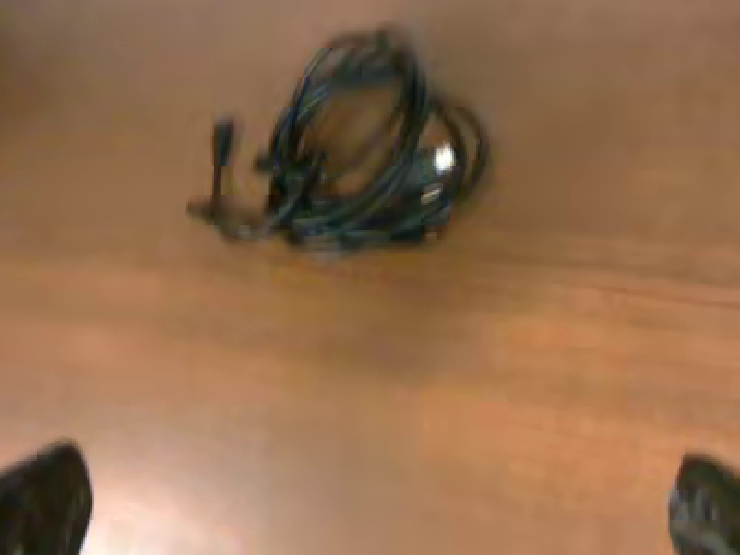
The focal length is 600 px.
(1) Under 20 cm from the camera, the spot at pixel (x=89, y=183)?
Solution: no
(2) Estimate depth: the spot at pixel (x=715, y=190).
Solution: 29.9 cm
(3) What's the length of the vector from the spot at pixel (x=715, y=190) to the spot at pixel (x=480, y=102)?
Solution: 14.9 cm
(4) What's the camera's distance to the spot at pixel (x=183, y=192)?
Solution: 47.4 cm
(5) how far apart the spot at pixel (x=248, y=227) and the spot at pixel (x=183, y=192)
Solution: 8.2 cm
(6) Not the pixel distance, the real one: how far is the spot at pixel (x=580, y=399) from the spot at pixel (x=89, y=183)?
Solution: 44.7 cm
